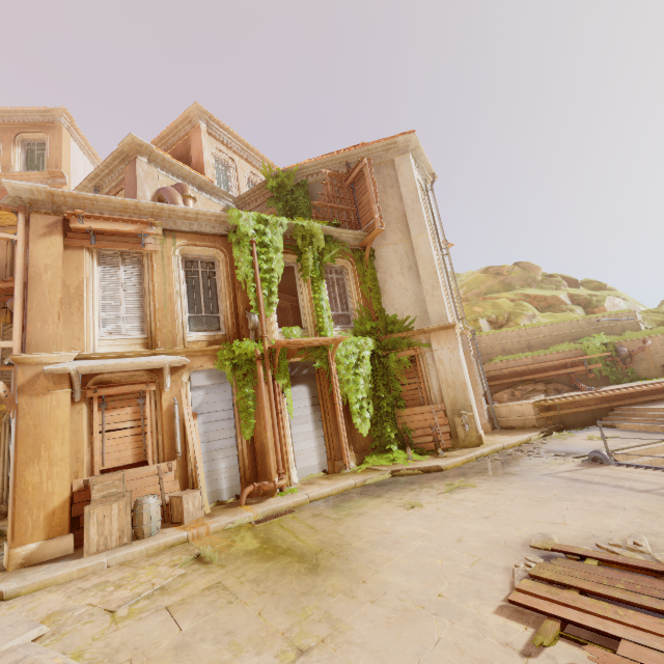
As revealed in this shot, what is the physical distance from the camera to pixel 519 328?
18.2 meters

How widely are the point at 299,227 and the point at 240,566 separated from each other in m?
10.3

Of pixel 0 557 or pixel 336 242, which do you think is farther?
pixel 336 242

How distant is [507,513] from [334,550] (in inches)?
129

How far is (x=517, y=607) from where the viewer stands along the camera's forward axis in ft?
12.0

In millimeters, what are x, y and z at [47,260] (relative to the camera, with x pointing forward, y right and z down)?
(8672, -7439, -1856)

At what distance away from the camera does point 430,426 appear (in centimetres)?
1243

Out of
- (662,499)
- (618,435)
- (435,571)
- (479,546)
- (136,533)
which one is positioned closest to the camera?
(435,571)

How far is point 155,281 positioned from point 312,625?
937 centimetres

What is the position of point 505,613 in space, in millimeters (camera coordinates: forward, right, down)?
(3604, 1886, 3057)

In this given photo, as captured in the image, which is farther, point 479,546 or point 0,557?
point 0,557

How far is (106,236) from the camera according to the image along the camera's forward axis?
966 centimetres

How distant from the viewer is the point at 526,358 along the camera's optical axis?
1650cm

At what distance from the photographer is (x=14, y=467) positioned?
7355mm

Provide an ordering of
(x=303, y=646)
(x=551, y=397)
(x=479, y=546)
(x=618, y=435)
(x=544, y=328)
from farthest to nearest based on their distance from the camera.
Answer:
(x=544, y=328) → (x=551, y=397) → (x=618, y=435) → (x=479, y=546) → (x=303, y=646)

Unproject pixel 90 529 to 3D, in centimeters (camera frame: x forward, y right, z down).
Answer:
(709, -515, 422)

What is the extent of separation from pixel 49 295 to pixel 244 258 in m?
5.24

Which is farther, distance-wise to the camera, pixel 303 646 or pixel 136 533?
pixel 136 533

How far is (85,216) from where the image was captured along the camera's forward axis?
30.1 feet

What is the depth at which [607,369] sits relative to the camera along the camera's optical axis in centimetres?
1561

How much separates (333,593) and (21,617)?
11.0ft

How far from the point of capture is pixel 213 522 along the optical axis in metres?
7.95

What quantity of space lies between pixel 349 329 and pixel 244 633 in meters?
9.91
